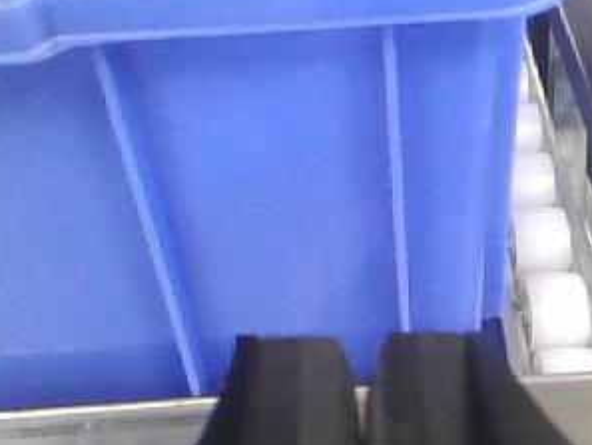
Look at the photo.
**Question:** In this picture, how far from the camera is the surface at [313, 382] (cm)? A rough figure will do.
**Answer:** 10

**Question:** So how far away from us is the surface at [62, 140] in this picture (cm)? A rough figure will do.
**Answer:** 25

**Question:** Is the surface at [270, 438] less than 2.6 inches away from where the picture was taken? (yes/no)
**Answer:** no

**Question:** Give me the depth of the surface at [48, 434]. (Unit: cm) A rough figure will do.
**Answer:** 31

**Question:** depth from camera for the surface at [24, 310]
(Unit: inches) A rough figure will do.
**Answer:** 12

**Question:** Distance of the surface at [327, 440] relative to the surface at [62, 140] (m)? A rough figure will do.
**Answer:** 0.17

